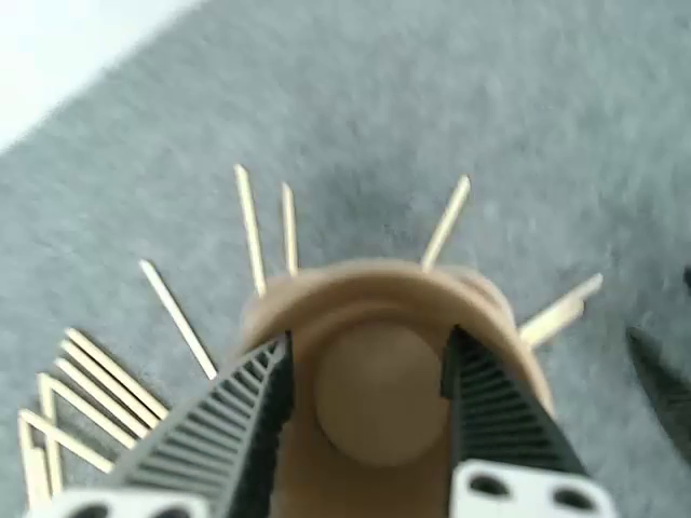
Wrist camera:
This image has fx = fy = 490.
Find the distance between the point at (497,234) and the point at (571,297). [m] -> About 0.052 m.
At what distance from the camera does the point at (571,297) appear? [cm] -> About 27.0 cm.
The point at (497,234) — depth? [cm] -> About 27.9 cm.
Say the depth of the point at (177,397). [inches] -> About 10.9 in.
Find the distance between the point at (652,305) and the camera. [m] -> About 0.268 m.
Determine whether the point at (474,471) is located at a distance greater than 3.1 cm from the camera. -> Yes.
